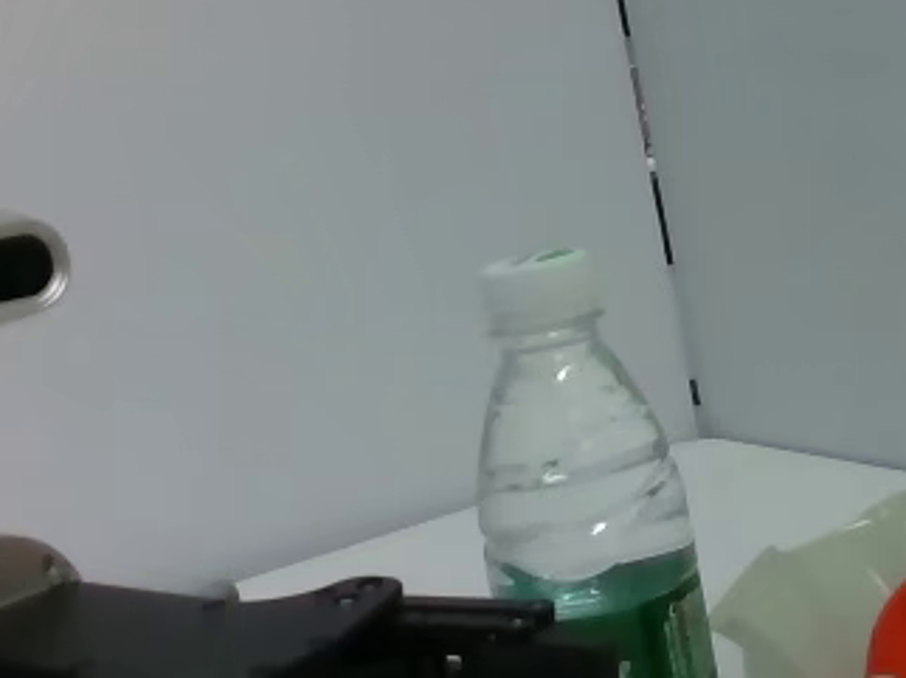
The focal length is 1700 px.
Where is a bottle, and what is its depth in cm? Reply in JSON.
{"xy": [581, 488], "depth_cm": 46.8}
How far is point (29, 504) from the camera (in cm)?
87.0
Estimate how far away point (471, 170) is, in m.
0.98
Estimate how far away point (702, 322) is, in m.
1.03
